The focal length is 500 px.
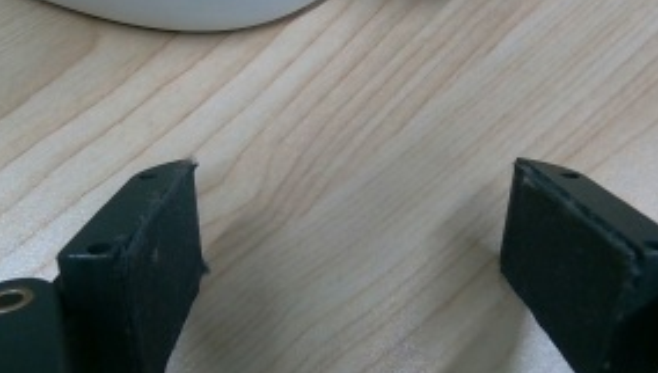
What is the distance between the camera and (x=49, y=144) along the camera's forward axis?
11.7cm

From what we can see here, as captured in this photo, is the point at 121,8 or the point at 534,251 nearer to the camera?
the point at 534,251

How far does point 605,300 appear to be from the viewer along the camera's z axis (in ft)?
0.213

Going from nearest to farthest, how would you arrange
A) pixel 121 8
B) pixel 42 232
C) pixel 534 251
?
pixel 534 251 → pixel 42 232 → pixel 121 8

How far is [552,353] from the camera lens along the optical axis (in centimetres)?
9.7

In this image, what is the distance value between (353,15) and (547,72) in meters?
0.053

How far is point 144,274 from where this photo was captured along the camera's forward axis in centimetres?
6.9

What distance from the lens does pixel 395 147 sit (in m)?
0.119

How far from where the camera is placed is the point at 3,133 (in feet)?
0.389

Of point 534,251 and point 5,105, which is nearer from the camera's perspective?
point 534,251

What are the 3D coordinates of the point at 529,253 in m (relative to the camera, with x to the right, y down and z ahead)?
(0.033, 0.011, 0.083)

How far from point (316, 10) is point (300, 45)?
0.044 feet

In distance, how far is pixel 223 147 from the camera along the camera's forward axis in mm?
118

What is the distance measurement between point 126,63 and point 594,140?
11.8cm

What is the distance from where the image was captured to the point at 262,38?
135mm

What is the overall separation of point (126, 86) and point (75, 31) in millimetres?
25

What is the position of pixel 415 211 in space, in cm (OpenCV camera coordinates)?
(1.9, 0.6, 11.1)

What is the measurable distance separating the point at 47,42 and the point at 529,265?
0.128m

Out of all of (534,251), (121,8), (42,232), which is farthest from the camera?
(121,8)

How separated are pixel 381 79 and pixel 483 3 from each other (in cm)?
4.1

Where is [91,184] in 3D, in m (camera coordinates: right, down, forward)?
(-0.054, 0.000, 0.113)

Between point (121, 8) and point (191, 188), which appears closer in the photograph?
point (191, 188)

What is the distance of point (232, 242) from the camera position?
107 mm
